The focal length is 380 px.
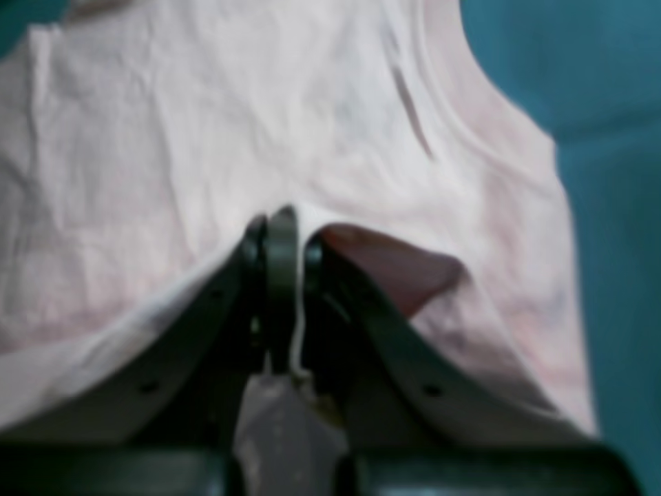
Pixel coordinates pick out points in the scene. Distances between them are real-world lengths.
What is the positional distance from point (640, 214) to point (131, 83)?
0.37 meters

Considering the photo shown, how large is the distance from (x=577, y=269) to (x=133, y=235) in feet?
0.89

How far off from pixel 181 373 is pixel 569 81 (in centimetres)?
25.6

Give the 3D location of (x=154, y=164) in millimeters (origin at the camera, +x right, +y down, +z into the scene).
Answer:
(-137, -64, 281)

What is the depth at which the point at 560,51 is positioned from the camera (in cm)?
23.2

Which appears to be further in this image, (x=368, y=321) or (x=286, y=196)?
(x=286, y=196)

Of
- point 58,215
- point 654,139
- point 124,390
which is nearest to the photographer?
point 124,390

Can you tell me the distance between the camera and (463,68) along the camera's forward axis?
0.24m

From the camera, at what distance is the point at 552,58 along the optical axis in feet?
0.76

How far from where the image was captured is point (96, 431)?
4.5cm

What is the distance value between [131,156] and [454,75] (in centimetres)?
24.4

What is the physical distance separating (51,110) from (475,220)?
38.9cm

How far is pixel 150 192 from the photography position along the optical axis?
0.892 ft

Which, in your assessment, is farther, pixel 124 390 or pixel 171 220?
pixel 171 220

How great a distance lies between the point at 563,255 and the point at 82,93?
403mm

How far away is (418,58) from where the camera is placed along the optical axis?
25.5cm

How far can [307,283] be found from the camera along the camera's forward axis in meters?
0.09

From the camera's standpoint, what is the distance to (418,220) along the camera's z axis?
0.711 ft

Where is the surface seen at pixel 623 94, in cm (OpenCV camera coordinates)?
(15.5, -8.2, 21.6)

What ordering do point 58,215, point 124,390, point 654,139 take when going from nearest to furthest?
1. point 124,390
2. point 654,139
3. point 58,215

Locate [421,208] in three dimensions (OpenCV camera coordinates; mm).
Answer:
(50, -22, 220)

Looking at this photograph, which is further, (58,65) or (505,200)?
(58,65)

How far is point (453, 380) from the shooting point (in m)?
0.06
